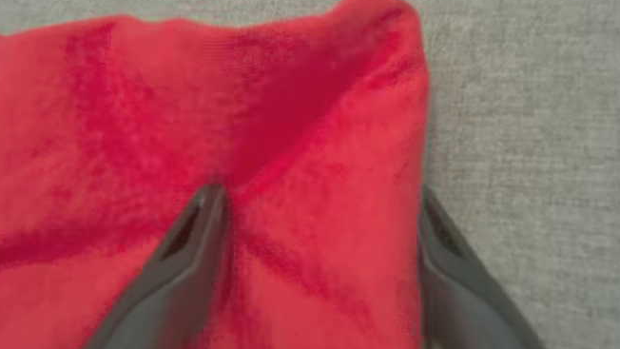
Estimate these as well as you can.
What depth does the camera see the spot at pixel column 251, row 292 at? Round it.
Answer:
about 9 cm
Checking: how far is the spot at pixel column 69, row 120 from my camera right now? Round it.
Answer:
about 11 cm
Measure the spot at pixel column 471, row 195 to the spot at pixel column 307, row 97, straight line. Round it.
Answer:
about 4 cm
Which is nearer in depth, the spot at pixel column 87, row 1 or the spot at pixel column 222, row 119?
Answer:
the spot at pixel column 222, row 119
